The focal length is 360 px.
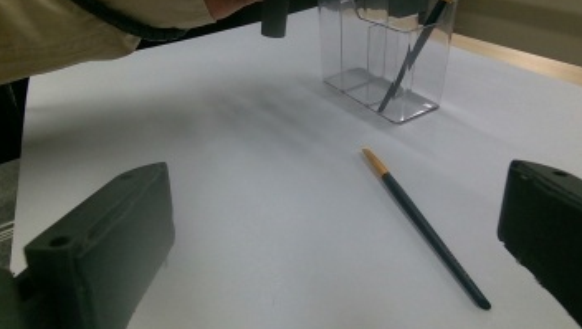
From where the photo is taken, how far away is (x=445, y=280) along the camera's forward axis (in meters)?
0.195

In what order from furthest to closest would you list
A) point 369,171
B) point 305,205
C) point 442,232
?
point 369,171, point 305,205, point 442,232

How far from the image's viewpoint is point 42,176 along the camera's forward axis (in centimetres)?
31.4

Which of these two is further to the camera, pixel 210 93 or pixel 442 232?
pixel 210 93

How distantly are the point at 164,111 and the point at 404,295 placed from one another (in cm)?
30.6

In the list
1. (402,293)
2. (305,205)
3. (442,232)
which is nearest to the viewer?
(402,293)

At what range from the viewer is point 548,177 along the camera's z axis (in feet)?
0.244

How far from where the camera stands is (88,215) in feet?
0.213

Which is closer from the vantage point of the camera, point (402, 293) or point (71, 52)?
point (402, 293)

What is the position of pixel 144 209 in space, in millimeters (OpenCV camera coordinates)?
(-30, 9, 74)

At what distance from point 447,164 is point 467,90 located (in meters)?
0.134

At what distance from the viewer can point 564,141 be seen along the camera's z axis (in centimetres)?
28.0

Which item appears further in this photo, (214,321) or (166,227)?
(214,321)

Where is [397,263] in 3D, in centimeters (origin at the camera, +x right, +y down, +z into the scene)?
(6.2, 5.7, 20.6)

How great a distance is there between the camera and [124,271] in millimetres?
67

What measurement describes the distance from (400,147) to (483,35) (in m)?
1.462

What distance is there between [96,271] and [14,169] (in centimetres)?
194.9

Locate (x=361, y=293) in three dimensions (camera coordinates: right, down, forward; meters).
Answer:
(0.038, 0.069, 0.194)

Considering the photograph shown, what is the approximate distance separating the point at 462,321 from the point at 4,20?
38.5cm

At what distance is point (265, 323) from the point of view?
18.8cm

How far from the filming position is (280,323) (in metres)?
0.187

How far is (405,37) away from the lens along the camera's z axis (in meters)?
0.275

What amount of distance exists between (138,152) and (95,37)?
0.358 feet
